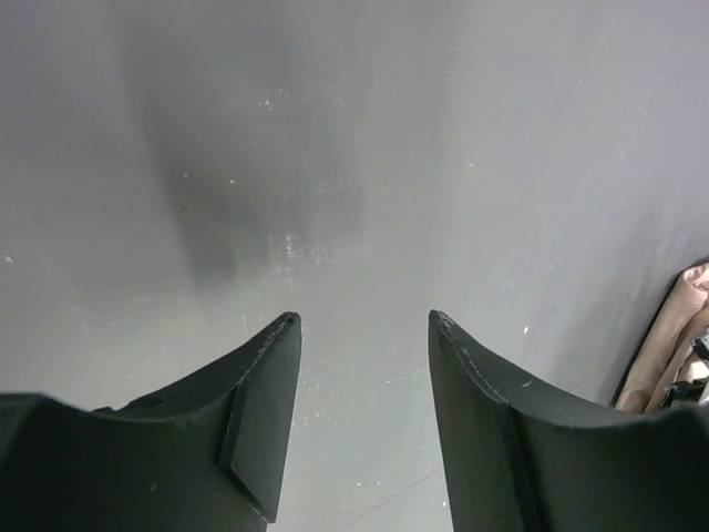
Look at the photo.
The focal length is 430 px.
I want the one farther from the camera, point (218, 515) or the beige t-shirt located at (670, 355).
The beige t-shirt located at (670, 355) is more distant.
